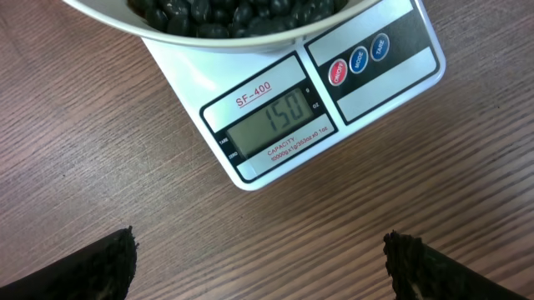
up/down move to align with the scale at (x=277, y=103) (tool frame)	Up: 2.6 cm
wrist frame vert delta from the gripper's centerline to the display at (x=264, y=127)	Up: 1.2 cm
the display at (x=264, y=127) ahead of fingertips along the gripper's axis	8.4 cm
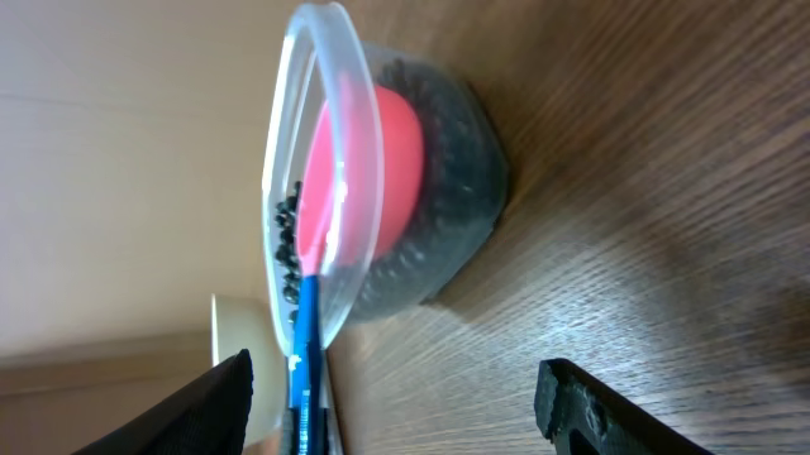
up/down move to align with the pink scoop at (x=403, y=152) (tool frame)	Up: 3.5 cm
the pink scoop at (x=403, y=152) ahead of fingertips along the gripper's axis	6.9 cm
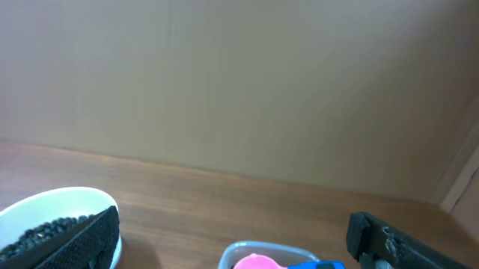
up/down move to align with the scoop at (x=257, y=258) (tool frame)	Down: 26.1 cm
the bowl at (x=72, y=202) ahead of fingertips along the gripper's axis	25.8 cm
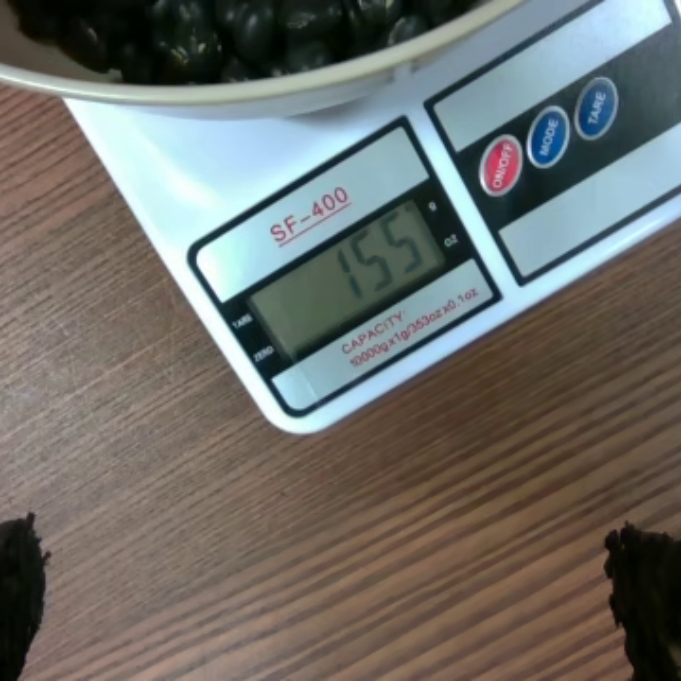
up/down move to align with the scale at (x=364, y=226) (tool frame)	Up: 2.8 cm
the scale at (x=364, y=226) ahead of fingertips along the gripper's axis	8.9 cm
